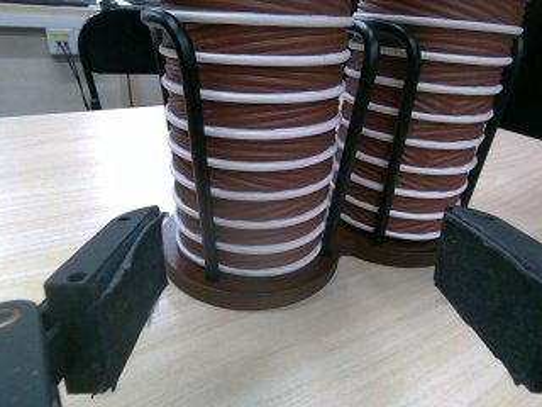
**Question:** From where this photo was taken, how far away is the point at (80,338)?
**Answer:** 63 mm.

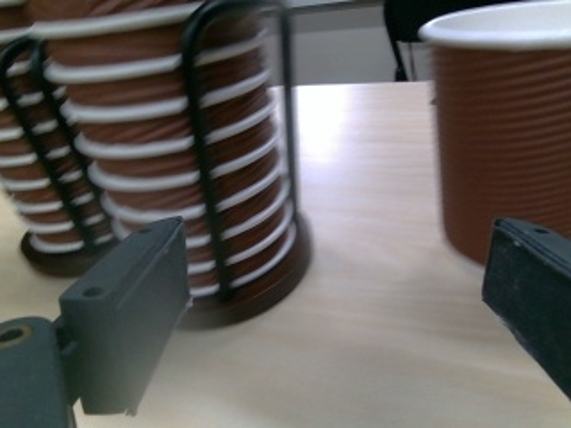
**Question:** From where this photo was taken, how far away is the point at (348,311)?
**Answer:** 177 mm.

